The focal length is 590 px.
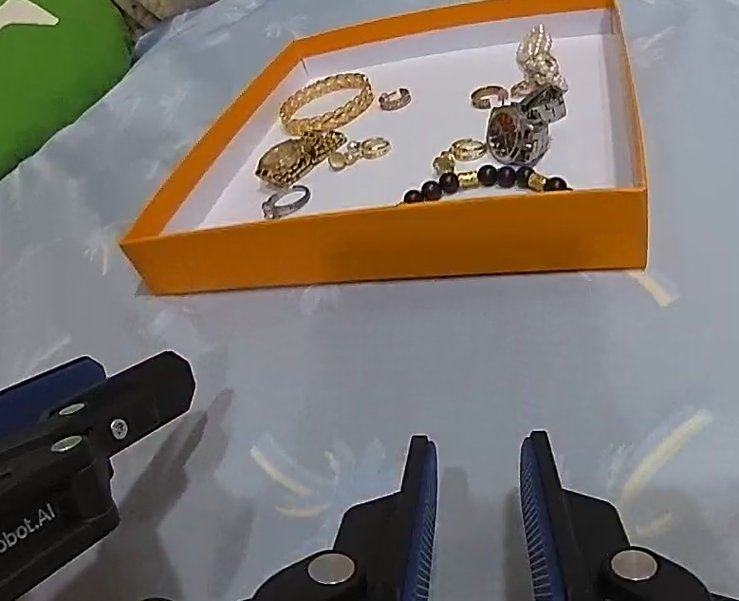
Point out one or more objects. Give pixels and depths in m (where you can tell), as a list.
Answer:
- orange tray (375, 252): 0.197 m
- dark-faced watch (519, 128): 0.221 m
- black bead bracelet (486, 178)
- gold chain bracelet (323, 100)

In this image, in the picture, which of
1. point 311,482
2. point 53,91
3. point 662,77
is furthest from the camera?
point 53,91

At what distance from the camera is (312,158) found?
28.6cm

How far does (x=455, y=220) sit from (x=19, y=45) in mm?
619

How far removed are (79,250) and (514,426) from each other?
28.4 centimetres

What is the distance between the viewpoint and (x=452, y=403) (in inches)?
6.34

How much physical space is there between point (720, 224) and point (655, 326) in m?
0.05

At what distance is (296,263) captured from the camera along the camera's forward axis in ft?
0.69

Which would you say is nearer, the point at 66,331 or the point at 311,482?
the point at 311,482

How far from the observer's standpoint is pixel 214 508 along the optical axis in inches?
6.41

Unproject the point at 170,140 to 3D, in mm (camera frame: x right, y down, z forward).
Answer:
(-143, -111, 387)

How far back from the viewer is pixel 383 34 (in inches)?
13.47

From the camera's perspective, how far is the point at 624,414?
0.455 feet

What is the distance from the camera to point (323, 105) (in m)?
0.34

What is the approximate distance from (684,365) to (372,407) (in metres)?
0.09

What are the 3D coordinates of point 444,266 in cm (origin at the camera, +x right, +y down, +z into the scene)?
(2.5, -1.1, 19.3)

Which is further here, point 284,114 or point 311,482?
point 284,114

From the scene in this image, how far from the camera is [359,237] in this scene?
0.19 meters
